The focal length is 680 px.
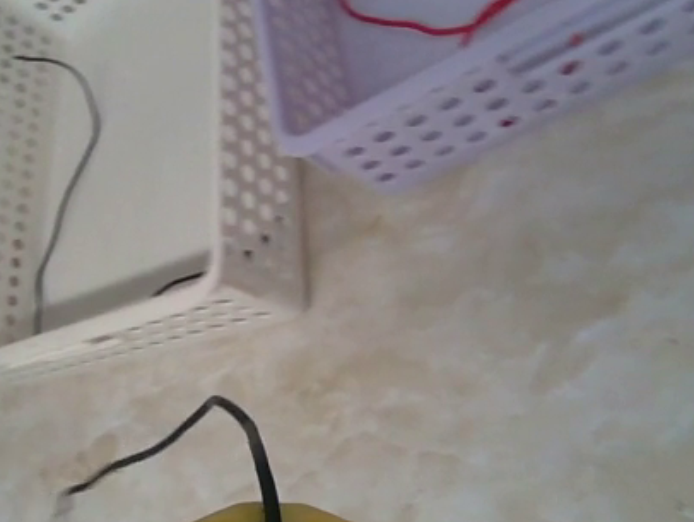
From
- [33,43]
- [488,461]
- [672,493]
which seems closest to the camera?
[672,493]

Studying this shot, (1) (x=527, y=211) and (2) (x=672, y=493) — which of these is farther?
(1) (x=527, y=211)

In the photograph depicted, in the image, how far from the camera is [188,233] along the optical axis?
408mm

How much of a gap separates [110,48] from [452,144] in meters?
0.338

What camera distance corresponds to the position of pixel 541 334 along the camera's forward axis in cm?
28.4

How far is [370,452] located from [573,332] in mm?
101

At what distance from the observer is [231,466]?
34.0cm

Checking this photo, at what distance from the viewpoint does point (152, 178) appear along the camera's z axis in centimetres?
44.3

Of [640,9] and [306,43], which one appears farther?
[306,43]

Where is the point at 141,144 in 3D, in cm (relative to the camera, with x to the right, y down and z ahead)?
(-14.4, -8.2, 46.1)

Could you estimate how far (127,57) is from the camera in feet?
1.650

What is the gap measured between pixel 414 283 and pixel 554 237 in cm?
6.5

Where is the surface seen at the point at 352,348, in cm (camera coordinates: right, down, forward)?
(0.2, 4.2, 32.6)

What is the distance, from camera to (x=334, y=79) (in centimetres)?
35.2

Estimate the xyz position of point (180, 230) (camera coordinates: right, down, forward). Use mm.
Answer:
(-104, -19, 413)

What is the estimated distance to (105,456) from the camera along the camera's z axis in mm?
390

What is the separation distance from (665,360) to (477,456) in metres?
0.079

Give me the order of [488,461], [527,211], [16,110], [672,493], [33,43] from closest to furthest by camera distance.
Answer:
[672,493] < [488,461] < [527,211] < [16,110] < [33,43]

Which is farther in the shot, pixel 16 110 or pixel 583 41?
pixel 16 110

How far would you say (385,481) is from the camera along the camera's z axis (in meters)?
0.296

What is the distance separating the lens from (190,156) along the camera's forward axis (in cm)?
42.9

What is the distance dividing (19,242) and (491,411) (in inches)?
14.30

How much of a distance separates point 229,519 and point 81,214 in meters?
0.437
